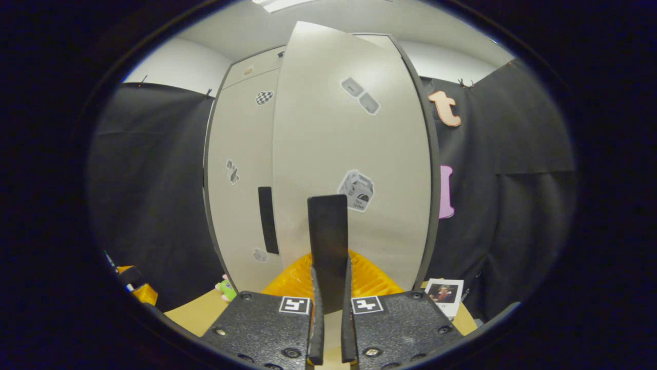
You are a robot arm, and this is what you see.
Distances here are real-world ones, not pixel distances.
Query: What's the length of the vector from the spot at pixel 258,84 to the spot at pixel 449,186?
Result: 93.9 cm
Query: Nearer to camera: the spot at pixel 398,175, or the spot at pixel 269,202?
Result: The spot at pixel 398,175
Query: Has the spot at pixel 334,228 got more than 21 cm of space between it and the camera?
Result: No
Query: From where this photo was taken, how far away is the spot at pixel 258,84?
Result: 30.2 cm
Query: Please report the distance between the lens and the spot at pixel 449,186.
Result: 70.0 cm
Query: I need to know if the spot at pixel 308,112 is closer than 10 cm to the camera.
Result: No
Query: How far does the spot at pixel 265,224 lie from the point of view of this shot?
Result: 27.9 cm
